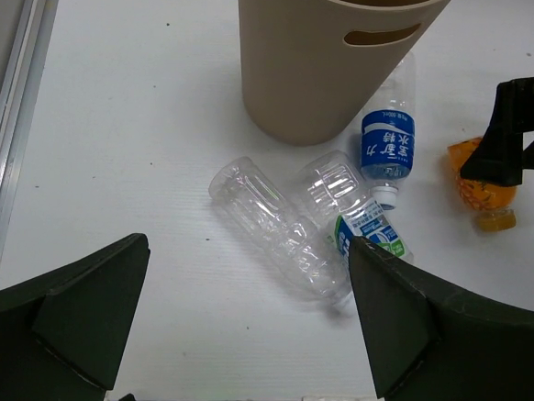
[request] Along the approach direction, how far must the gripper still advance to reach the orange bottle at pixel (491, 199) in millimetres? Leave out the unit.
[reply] 191
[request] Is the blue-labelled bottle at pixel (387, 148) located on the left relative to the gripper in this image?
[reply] No
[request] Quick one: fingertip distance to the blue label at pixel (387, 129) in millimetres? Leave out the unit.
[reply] 330
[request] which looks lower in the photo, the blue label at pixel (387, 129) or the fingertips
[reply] The fingertips
